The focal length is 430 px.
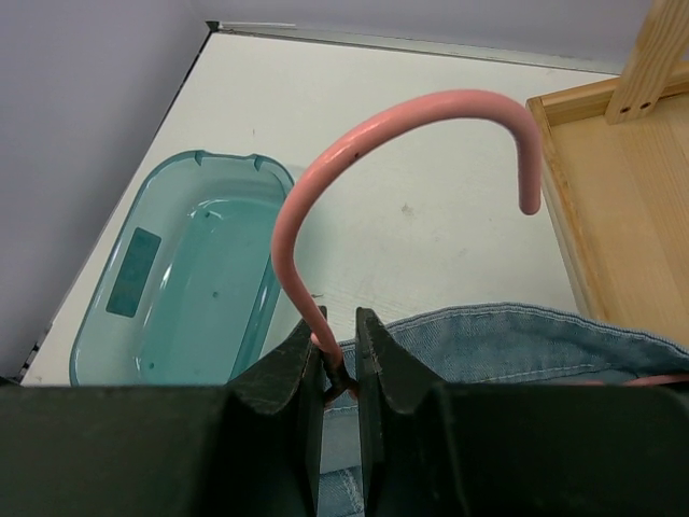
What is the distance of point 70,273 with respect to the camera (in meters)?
0.74

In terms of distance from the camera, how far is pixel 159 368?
590 mm

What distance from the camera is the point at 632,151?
507mm

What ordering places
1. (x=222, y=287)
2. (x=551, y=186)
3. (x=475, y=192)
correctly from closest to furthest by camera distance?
(x=551, y=186), (x=475, y=192), (x=222, y=287)

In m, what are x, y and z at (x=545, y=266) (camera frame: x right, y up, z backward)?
(0.239, -0.011, -0.497)

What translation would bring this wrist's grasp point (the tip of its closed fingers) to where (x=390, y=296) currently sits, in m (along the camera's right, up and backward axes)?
(0.063, -0.031, -0.387)

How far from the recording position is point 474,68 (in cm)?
61.8

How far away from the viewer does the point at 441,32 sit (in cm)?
65.6

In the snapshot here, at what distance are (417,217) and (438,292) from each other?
107mm

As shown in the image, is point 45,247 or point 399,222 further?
point 45,247

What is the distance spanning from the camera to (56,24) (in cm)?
60.9

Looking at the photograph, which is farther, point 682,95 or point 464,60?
point 464,60

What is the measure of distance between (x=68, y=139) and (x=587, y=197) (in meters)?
0.76

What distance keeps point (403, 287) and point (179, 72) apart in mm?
638

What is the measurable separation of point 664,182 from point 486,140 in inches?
8.34

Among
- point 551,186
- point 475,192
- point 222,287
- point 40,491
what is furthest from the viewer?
point 222,287

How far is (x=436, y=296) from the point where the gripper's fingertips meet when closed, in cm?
39.0

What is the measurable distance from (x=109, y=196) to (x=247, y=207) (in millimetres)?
309

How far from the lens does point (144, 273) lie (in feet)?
2.01

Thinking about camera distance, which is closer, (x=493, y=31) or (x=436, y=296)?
(x=436, y=296)

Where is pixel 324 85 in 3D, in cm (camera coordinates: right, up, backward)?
(-2.9, 27.8, -68.5)

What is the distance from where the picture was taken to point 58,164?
2.187 feet

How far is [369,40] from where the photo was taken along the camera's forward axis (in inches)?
27.50

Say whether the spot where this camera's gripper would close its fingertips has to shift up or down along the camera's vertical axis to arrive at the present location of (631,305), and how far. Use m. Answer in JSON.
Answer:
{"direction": "down", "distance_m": 0.033}

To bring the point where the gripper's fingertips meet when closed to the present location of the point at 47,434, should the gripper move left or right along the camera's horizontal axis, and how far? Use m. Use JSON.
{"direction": "left", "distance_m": 0.019}

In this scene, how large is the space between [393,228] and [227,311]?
10.06 inches

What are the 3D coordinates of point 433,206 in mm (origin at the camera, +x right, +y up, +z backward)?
(120, 67, -562)
